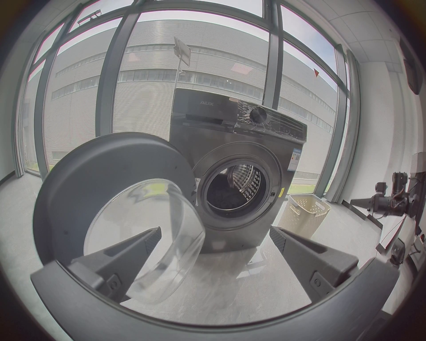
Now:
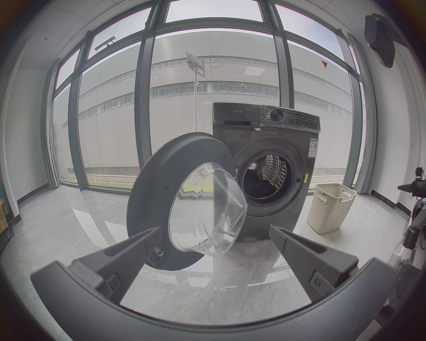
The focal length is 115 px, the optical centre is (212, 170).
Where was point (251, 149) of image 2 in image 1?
[220, 154]
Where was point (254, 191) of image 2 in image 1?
[221, 201]
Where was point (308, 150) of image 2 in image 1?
[289, 162]
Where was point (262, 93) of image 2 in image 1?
[245, 90]
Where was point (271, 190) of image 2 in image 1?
[241, 201]
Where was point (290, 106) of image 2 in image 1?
[273, 109]
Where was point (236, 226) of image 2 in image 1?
[189, 258]
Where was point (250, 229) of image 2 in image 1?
[214, 242]
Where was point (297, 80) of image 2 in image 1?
[285, 83]
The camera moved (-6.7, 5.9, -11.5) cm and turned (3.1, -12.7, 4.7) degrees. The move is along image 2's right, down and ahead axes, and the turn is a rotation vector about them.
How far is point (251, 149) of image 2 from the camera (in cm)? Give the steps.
Match in image 1: (220, 154)
Lens distortion: small
Without the rotation = (220, 154) rotated by (-3.1, 12.7, -4.7) degrees = (245, 158)
Parallax in y = 158 − 149 = 9 px, too small to triangulate
Depth ≈ 51.4 cm
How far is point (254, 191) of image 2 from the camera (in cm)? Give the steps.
Match in image 1: (221, 201)
Lens distortion: small
Without the rotation = (221, 201) rotated by (-3.1, 12.7, -4.7) degrees = (251, 207)
Parallax in y = 207 − 191 = 16 px
Pixels from centre = 207 − 170 = 37 px
Depth = (focal length × move down − pixels from centre × move ahead) / parallax = (115 × 5.9 − 37 × (-11.5)) / 16 = (678.5 − (-425.5)) / 16 = 1104 / 16 = 69.0 cm
